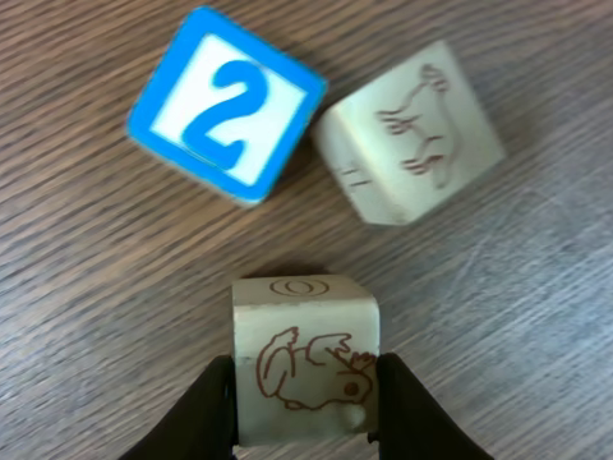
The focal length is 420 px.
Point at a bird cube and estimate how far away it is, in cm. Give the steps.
Location: (405, 139)
Edge pixels: (373, 82), (446, 199)
Apparent span = √((446 − 373)² + (199 − 82)²) = 138 px
True span ≈ 3.0 cm
Distance from the camera = focal length × true span ÷ apparent span = 420 × 3.0 ÷ 138 = 9.1 cm
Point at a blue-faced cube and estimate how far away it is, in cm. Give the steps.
Location: (229, 100)
Edge pixels: (158, 67), (294, 146)
Apparent span = √((294 − 158)² + (146 − 67)²) = 157 px
True span ≈ 3.0 cm
Distance from the camera = focal length × true span ÷ apparent span = 420 × 3.0 ÷ 157 = 8.0 cm
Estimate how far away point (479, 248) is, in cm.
12.6
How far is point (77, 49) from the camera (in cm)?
10.2
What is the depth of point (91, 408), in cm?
10.6
